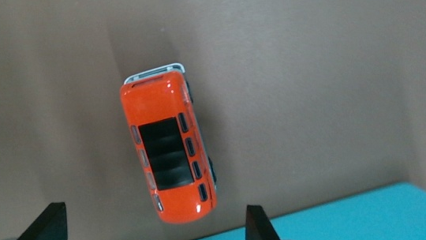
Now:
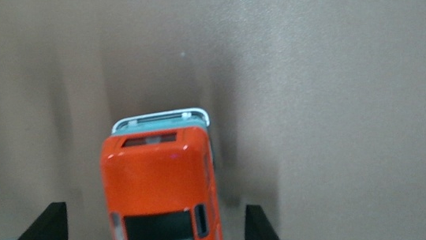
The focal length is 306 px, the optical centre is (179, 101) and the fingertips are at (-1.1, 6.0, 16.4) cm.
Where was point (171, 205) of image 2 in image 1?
[164, 115]
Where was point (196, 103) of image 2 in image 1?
[175, 60]
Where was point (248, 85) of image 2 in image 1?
[207, 45]
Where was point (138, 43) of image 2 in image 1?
[132, 25]
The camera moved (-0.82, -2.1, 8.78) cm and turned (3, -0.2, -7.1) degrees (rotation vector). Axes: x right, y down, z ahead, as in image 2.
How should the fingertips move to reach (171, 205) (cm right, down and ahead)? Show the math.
In image 1: (164, 115)
Lens distortion: small
With the camera's turn undone = (164, 115) rotated by (-3, 0.2, 7.1) degrees = (162, 129)
Disparity in y = 129 - 205 = -76 px
Pixels from centre = 129 - 101 = 28 px
Depth = (focal length × move down - pixels from centre × move ahead) / disparity = (306 × (-2.1) - 28 × 8.78) / (-76) = (-642.6 - 245.84) / (-76) = -888.44 / (-76) = 11.7 cm
Right of the camera = (x - centre x) × depth / focal length = (171 - 179) × 11.7 / 306 = -0.3 cm
Down from the camera = (y - centre y) × depth / focal length = (205 - 101) × 11.7 / 306 = 4.0 cm
Offset = (right, down, depth) - fingertips = (-0.3, 4.0, 11.7) - (-1.1, 6.0, 16.4) = (0.8, -2.0, -4.7) cm
Between the fingers? no
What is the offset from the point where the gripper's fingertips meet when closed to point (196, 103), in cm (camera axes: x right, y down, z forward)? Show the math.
In image 1: (175, 60)
Lens distortion: small
With the camera's turn undone = (175, 60) rotated by (-3, 0.2, 7.1) degrees = (180, 76)
Disparity in y = 76 - 103 = -27 px
Pixels from centre = 76 - 101 = -25 px
Depth = (focal length × move down - pixels from centre × move ahead) / disparity = (306 × (-2.1) - (-25) × 8.78) / (-27) = (-642.6 - (-219.5)) / (-27) = -423.1 / (-27) = 15.7 cm
Right of the camera = (x - centre x) × depth / focal length = (196 - 179) × 15.7 / 306 = 0.9 cm
Down from the camera = (y - centre y) × depth / focal length = (103 - 101) × 15.7 / 306 = 0.1 cm
Offset = (right, down, depth) - fingertips = (0.9, 0.1, 15.7) - (-1.1, 6.0, 16.4) = (2.0, -5.9, -0.7) cm
Between the fingers? no
